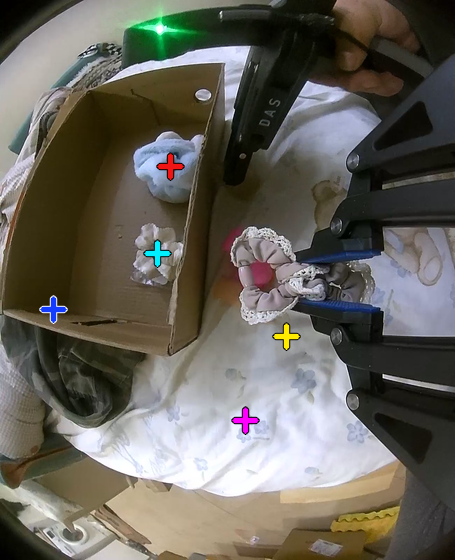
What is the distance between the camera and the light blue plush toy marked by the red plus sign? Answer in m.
It's 0.147 metres away.
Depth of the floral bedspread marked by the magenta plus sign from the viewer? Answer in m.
Around 0.166 metres.
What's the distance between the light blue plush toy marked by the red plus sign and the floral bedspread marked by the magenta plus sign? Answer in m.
approx 0.225 metres
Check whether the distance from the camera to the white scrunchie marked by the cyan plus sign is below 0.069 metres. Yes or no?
No
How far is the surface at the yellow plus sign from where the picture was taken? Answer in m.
Close to 0.170 metres.
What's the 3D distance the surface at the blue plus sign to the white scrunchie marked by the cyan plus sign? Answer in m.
I'd say 0.153 metres.
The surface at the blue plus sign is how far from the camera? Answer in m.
About 0.177 metres from the camera.
